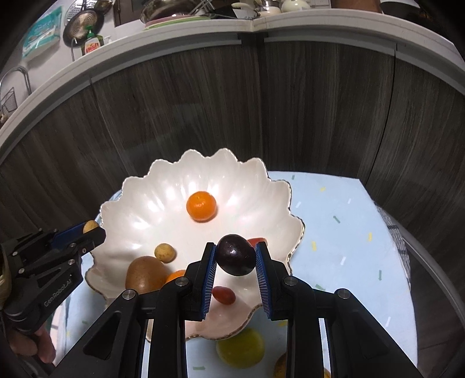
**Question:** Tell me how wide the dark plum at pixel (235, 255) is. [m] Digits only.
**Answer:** 0.029

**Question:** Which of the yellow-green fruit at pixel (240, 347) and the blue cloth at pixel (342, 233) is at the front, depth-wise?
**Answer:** yellow-green fruit

